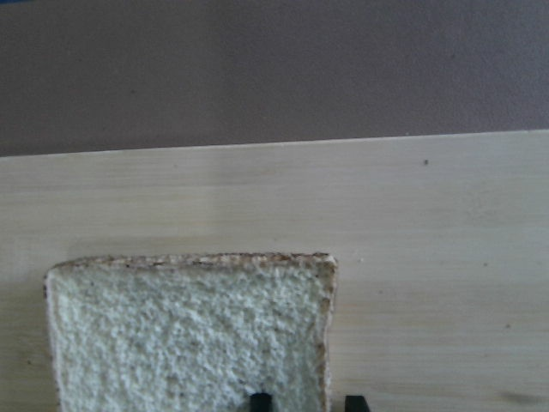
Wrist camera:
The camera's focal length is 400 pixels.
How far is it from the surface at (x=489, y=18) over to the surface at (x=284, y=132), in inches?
It comes to 3.7 in.
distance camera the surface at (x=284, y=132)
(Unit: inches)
Around 6.7 in.
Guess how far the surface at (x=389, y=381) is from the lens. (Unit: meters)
Around 0.153 m.
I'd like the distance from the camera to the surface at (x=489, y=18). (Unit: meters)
Estimated at 0.160 m.
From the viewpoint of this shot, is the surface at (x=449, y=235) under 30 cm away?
Yes
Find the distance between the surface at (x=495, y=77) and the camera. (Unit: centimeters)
Close to 16.0 cm.
